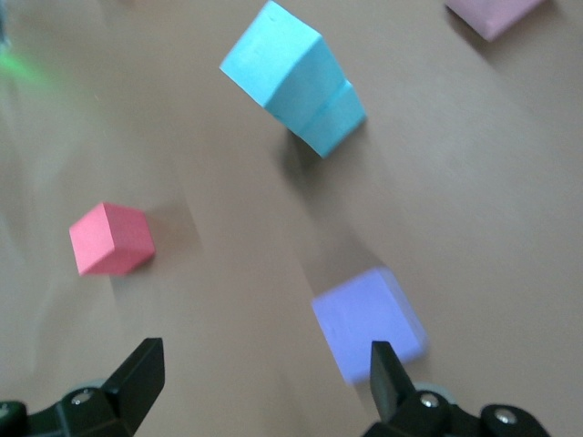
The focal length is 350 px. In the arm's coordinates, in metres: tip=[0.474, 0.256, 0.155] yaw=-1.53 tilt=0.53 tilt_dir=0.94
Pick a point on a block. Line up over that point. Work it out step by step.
Block: pixel (112, 241)
Where the gripper would land: (337, 327)
Gap right in the picture: about -0.240 m
Gap up in the picture: about 0.081 m
Picture right, in the arm's axes = (cos(yaw), sin(yaw)) = (cos(-1.53), sin(-1.53)) = (0.041, -0.999)
Picture up, in the arm's axes = (-sin(yaw), cos(yaw)) = (0.999, 0.041)
Move = gap right * picture right + gap up * picture up = -0.240 * (0.041, -0.999) + 0.081 * (0.999, 0.041) = (0.071, 0.243) m
Target = tip + move = (0.474, 0.256) + (0.071, 0.243) = (0.545, 0.499) m
Distance to move = sqrt(0.071^2 + 0.243^2) = 0.253 m
Lined up before moving (within 0.02 m)? 0.253 >= 0.02, so no
